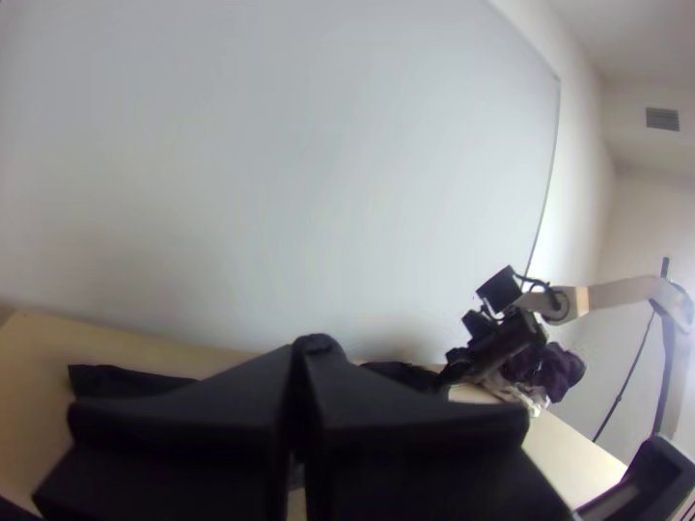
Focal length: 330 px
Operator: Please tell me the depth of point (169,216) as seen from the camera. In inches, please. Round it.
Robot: around 24 in
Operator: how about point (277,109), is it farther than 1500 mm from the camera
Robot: nope
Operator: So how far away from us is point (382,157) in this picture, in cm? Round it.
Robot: around 80 cm
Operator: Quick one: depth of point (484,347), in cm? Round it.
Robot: around 48 cm
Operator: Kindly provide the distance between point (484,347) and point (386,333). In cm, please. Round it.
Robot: around 48 cm
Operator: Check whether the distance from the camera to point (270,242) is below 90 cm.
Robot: yep
